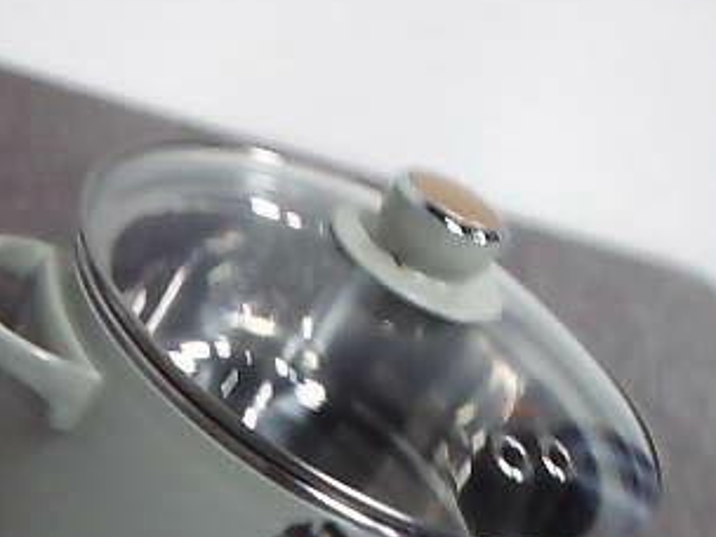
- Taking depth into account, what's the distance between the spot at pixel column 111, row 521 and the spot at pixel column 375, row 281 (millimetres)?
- approx 118 mm
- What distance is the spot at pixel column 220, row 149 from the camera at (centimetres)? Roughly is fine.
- 45 cm.
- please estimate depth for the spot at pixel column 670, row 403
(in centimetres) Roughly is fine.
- Around 87 cm.
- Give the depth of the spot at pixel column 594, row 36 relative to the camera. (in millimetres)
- Estimated at 1008 mm.
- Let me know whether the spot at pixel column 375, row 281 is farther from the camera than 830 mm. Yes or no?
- No.
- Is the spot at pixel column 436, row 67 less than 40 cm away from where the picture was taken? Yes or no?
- No.
